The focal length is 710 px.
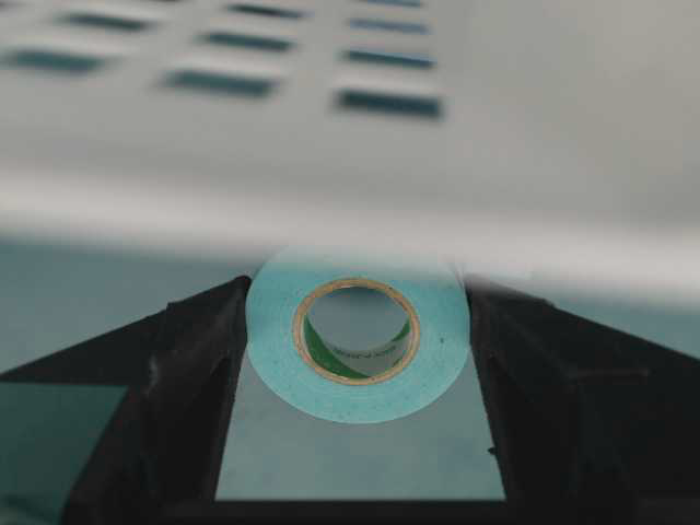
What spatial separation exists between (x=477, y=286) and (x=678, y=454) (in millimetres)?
73

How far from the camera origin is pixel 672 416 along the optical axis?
0.081 meters

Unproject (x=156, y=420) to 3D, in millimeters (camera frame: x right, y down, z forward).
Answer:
(-26, 20, 98)

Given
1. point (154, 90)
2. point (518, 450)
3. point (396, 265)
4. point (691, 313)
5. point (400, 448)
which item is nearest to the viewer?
point (154, 90)

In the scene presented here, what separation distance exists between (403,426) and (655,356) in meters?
0.123

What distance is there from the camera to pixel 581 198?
0.051 metres

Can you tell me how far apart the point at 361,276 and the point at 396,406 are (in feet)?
0.114

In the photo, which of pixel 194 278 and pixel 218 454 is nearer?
pixel 218 454

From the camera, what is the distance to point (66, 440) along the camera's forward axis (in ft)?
0.262

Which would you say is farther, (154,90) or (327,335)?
(327,335)

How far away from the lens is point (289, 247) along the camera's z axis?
0.493 ft

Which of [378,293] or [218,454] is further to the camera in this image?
[378,293]

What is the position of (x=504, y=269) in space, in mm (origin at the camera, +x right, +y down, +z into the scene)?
(42, -1, 187)

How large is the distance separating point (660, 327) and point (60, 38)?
0.170 m

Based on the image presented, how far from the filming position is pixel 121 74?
6.4 centimetres

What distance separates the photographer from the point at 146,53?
2.78 inches

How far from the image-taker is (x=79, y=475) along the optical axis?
79 mm

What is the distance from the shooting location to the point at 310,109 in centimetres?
6.1

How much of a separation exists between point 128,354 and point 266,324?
0.058m

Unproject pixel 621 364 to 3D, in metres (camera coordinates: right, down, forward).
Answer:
(0.038, 0.013, 0.097)

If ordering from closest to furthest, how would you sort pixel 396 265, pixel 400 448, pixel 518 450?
pixel 518 450, pixel 396 265, pixel 400 448

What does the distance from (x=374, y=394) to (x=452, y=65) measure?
0.101 m

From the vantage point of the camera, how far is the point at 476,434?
21.4 cm
